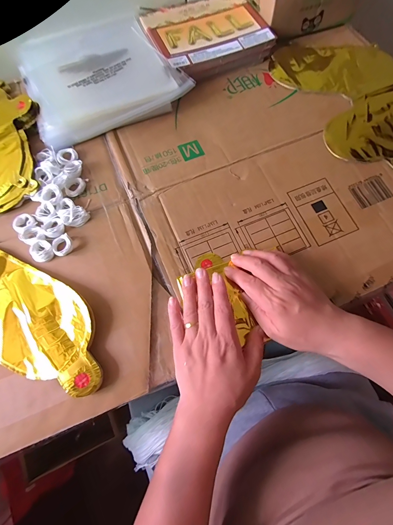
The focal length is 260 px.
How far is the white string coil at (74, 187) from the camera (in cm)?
37.5
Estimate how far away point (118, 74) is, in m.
0.415
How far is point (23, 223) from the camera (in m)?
0.351
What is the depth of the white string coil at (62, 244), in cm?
34.7
